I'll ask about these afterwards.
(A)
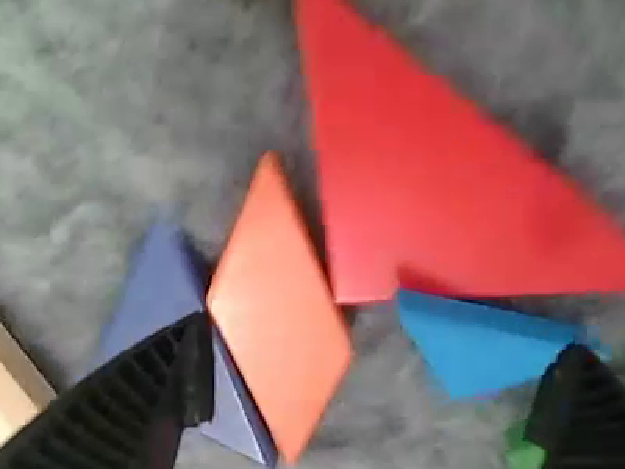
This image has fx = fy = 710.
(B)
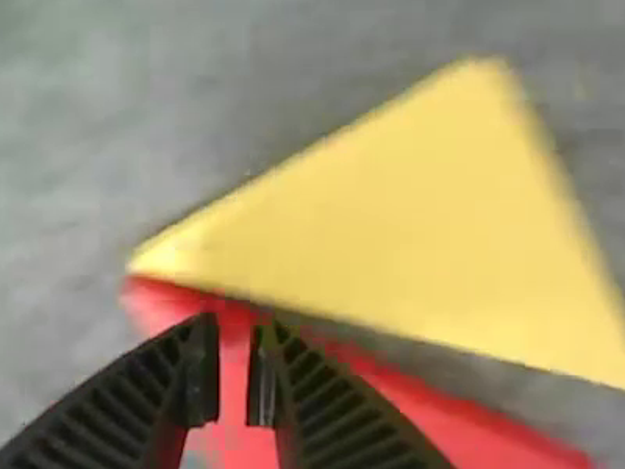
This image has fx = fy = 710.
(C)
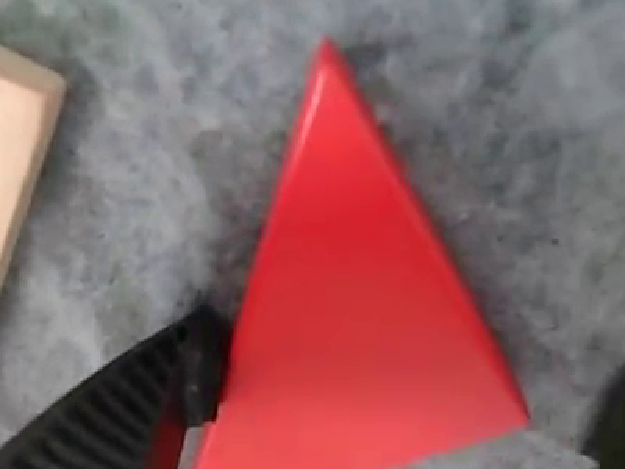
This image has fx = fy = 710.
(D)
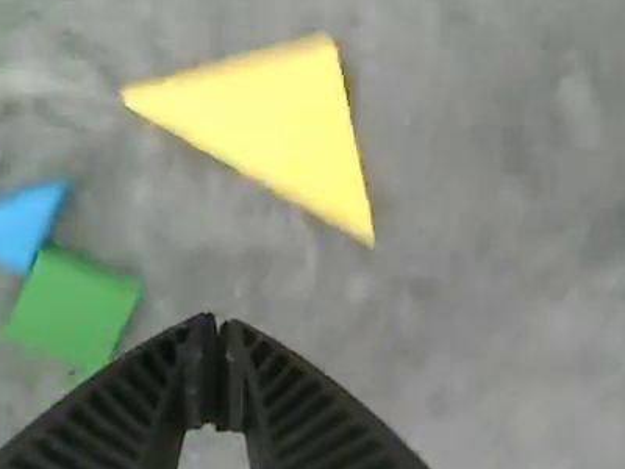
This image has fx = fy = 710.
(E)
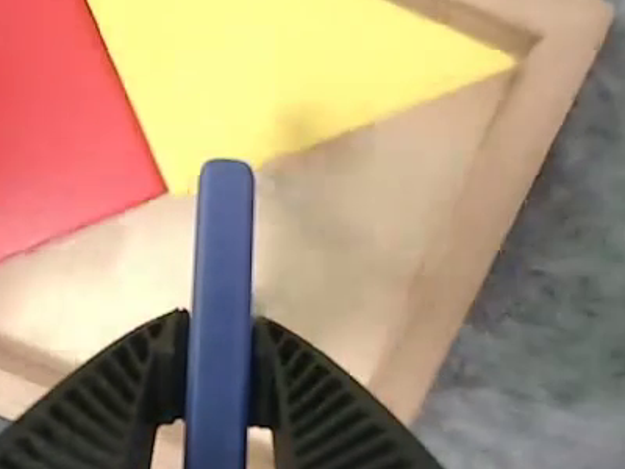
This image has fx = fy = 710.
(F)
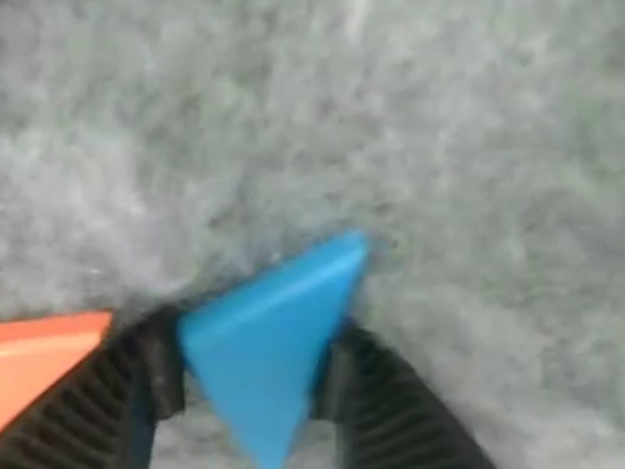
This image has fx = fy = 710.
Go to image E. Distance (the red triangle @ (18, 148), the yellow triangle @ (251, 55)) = 5.2 centimeters
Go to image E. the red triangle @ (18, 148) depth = 14.2 centimeters
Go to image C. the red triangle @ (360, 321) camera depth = 11.3 centimeters
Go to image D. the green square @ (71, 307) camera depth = 23.2 centimeters
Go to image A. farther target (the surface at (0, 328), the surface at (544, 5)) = the surface at (0, 328)
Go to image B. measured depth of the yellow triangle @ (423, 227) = 12.8 centimeters
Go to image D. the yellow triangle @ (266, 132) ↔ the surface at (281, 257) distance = 4.6 centimeters
